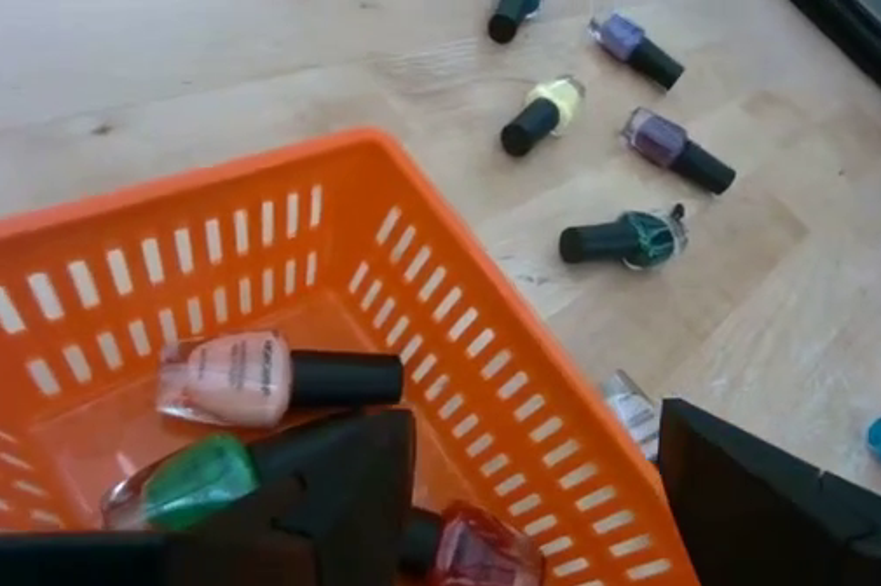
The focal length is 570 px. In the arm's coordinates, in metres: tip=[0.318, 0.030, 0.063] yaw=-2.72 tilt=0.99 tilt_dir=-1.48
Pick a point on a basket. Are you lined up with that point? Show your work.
Basket: at (306, 241)
Where the gripper would land if lowered vertically: (410, 503)
Offset right in the image ≈ -0.045 m
Offset up in the image ≈ 0.063 m
Image right, in the arm's axes = (cos(yaw), sin(yaw)) = (cos(-2.72), sin(-2.72)) = (-0.912, -0.409)
Image up, in the arm's axes = (-sin(yaw), cos(yaw)) = (0.409, -0.912)
Move = offset right · image right + offset up · image up = -0.045 · (-0.912, -0.409) + 0.063 · (0.409, -0.912) = (0.067, -0.039) m
Goal = tip + move = (0.318, 0.030) + (0.067, -0.039) = (0.385, -0.009) m
Distance to move = √(0.067² + (-0.039)²) = 0.078 m
Lined up (within 0.02 m)? 0.078 ≥ 0.02, so no
